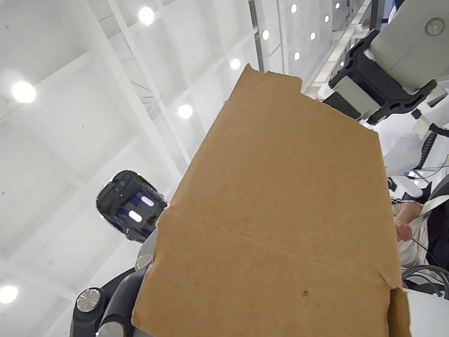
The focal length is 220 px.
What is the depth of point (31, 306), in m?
3.668
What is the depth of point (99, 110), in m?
3.409
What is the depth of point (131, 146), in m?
3.835
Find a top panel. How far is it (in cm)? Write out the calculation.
Location: (285, 238)
Edge pixels: (176, 191), (401, 281)
Size in the image = √((401 - 176)² + (281 - 191)²) = 242 px
Real size ≈ 7.9 cm
Distance = focal length × real size / size in the image = 220 × 7.9 / 242 = 7.2 cm
